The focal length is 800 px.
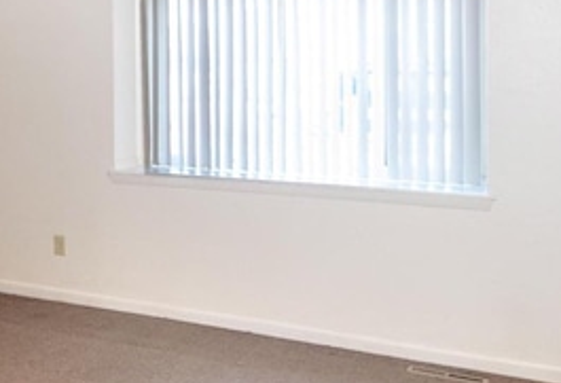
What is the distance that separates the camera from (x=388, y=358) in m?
3.97

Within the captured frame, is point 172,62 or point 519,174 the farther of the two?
point 172,62

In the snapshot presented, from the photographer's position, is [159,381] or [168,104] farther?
[168,104]

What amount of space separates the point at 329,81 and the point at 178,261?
128 centimetres

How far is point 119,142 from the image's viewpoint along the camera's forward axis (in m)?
4.54

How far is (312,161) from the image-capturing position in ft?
13.8

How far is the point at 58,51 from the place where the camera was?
180 inches

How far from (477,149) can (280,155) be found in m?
0.98

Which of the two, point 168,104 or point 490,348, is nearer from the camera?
point 490,348

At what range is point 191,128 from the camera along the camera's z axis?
4538 mm

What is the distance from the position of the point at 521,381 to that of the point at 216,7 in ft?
7.86

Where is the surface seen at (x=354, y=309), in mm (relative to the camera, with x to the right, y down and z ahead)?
(351, 588, 4076)

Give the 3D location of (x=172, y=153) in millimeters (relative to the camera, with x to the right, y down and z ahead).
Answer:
(-631, -221, 4605)

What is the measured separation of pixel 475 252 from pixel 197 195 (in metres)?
1.45

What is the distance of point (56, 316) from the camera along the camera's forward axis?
174 inches

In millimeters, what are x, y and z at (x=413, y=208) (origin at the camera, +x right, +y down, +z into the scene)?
(608, 81, 3916)

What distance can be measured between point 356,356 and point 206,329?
2.73ft

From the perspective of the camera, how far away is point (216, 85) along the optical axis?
4406 millimetres

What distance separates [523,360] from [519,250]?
496 millimetres

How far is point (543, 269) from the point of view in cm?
373

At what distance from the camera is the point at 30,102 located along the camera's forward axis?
469cm
